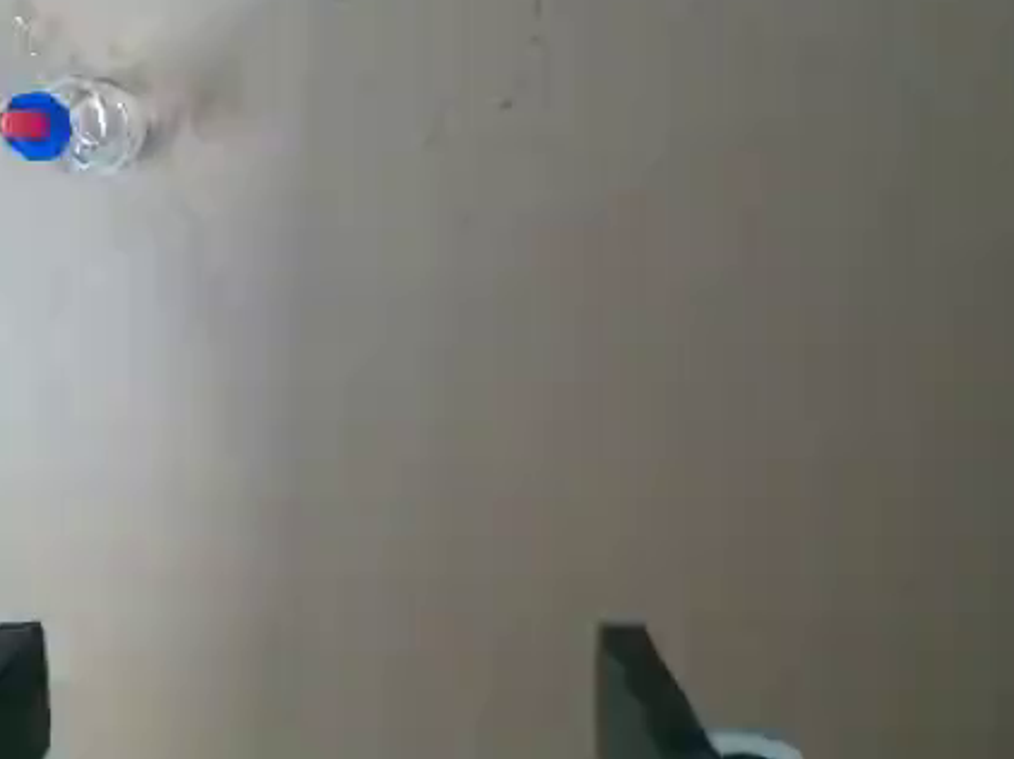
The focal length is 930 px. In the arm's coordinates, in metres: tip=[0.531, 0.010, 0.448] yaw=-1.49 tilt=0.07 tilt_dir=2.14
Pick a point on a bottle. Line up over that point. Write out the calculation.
Bottle: at (80, 123)
Going straight down, the gripper lands at: (414, 289)
Gap right in the picture ≈ -0.184 m
Gap up in the picture ≈ 0.104 m
Picture right, in the arm's axes = (cos(yaw), sin(yaw)) = (cos(-1.49), sin(-1.49)) = (0.081, -0.997)
Picture up, in the arm's axes = (-sin(yaw), cos(yaw)) = (0.997, 0.081)
Move = gap right · picture right + gap up · picture up = -0.184 · (0.081, -0.997) + 0.104 · (0.997, 0.081) = (0.089, 0.192) m
Goal = tip + move = (0.531, 0.010) + (0.089, 0.192) = (0.620, 0.202) m
Distance to move = √(0.089² + 0.192²) = 0.212 m
Lined up before the move (within 0.02 m)? 0.212 ≥ 0.02, so no
